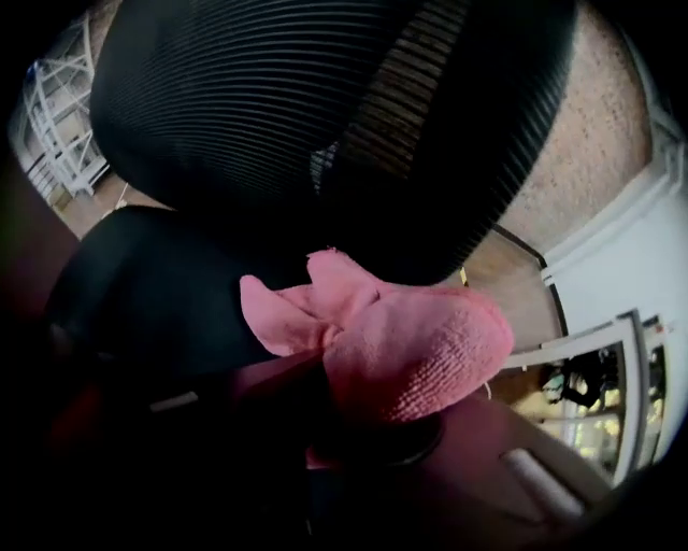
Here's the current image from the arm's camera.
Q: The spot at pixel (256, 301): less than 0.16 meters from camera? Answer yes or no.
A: yes
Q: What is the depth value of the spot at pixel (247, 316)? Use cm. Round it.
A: 12 centimeters
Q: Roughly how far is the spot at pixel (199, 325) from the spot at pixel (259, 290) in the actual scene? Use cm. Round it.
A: 6 centimeters
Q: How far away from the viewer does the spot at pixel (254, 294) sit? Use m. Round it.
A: 0.12 meters
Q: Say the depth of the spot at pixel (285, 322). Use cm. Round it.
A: 12 centimeters
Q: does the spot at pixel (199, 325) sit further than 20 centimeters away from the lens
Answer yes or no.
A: no
